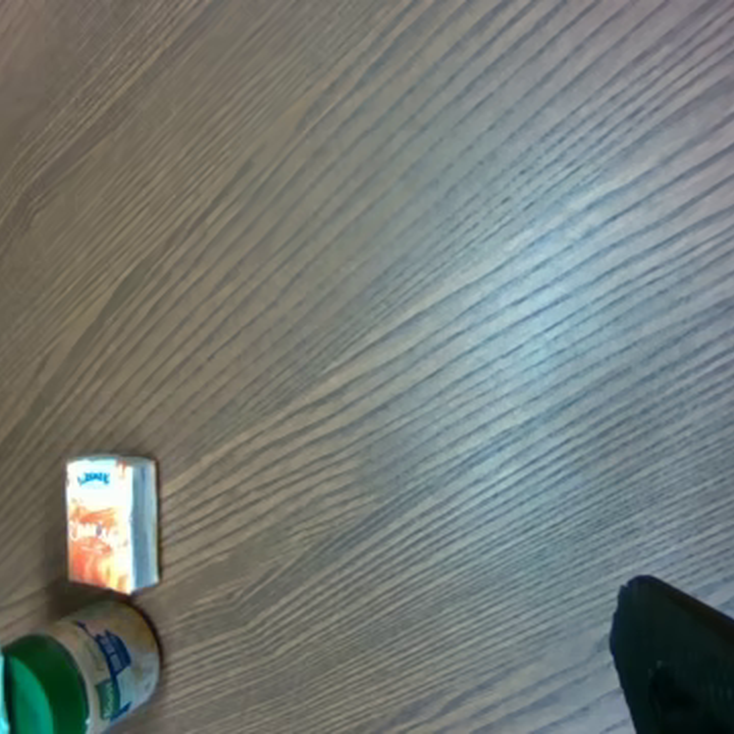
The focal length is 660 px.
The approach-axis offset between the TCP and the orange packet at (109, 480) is 247 millimeters.
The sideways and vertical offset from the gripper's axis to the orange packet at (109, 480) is 112 millimeters to the left and 148 millimeters down.
